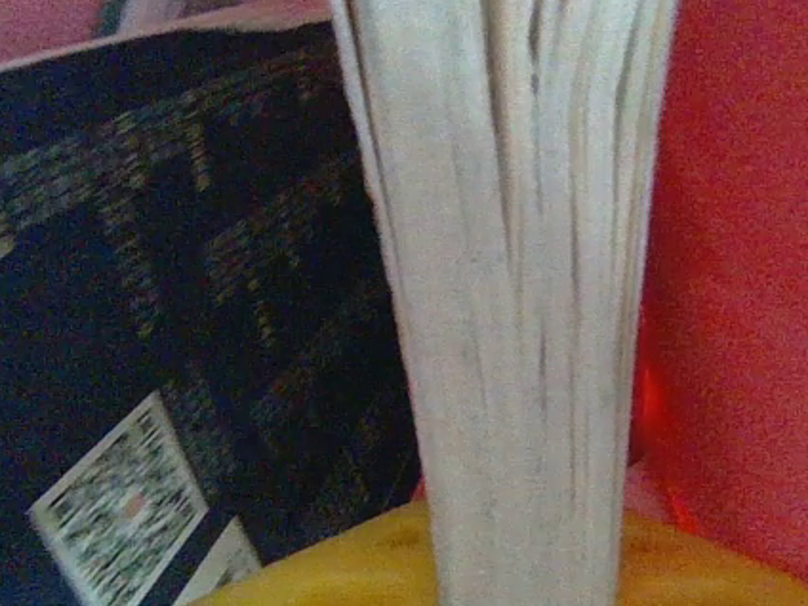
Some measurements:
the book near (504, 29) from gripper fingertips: 6.6 centimetres
